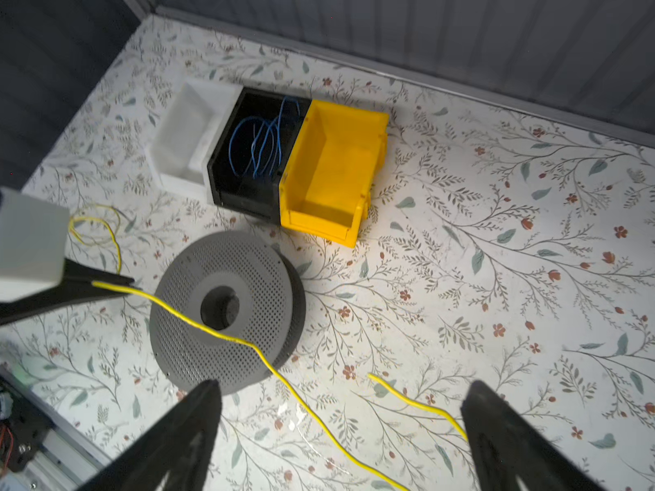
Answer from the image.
So how far away from us is the yellow plastic bin near (334, 170) in this picture in cm?
Answer:
46.4 centimeters
So how far away from us is the black plastic bin near (241, 199) in this picture in cm?
Answer:
42.6 centimeters
Tell me if the tool tip is pointed at the yellow plastic bin near (334, 170) with no more than 1.6 centimeters of miss.
Answer:
no
Is the black plastic bin near (241, 199) on the gripper's right or left side?
Answer:
left
